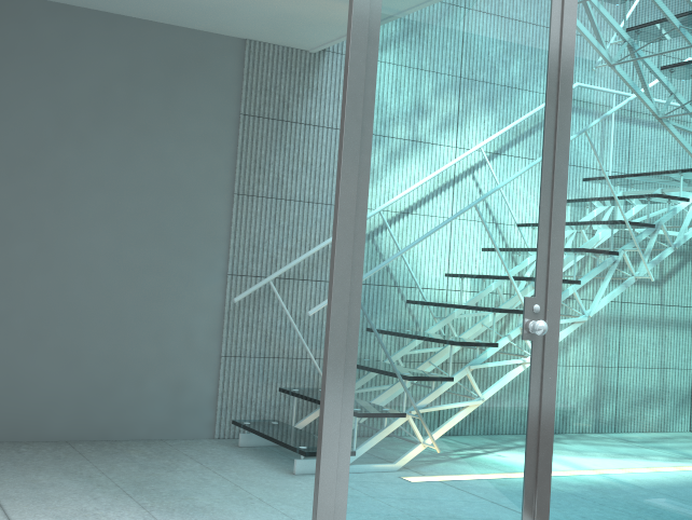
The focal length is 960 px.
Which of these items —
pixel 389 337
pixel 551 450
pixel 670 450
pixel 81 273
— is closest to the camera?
pixel 389 337

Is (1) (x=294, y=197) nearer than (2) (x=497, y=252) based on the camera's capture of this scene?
No

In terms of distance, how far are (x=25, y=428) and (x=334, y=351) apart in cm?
212

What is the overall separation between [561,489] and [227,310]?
2083 mm

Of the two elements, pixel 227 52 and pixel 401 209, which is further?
pixel 227 52

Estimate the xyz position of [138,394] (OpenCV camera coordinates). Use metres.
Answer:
(-0.98, 0.63, 4.58)

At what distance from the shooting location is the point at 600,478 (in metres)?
3.32

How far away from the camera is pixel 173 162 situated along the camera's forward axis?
463 cm

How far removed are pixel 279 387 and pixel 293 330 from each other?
1.05 feet

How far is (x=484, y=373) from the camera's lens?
309 centimetres

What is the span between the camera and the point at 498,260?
3109mm

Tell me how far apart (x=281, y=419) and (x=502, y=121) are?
92.8 inches

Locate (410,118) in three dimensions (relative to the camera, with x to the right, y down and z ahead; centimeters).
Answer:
(20, -44, 295)

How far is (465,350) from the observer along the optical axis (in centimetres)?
305

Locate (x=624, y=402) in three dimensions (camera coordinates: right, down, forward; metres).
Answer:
(0.98, 0.50, 3.36)

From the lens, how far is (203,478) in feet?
12.6

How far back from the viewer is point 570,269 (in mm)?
3247

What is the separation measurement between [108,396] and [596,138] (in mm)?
2553

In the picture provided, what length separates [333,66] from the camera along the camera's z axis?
198 inches

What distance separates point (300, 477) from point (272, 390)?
37.5 inches

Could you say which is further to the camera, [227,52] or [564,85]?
[227,52]

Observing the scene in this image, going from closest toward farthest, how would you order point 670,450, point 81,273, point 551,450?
point 551,450 → point 670,450 → point 81,273

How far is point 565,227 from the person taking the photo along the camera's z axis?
323cm
